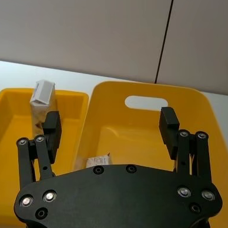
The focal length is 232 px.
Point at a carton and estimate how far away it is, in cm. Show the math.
Pixel: (99, 160)
Opposite edges: (86, 162), (110, 159)
Size in the image = sqrt((110 - 86)^2 + (162 - 159)^2) = 24 px
Physical size ≈ 3.6 cm
Distance from the camera = focal length * physical size / size in the image = 232 * 3.6 / 24 = 34.8 cm
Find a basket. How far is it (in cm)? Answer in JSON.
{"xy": [188, 111], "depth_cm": 44.2}
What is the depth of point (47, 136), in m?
0.16
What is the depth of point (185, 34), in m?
0.53
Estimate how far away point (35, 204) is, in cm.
10.5
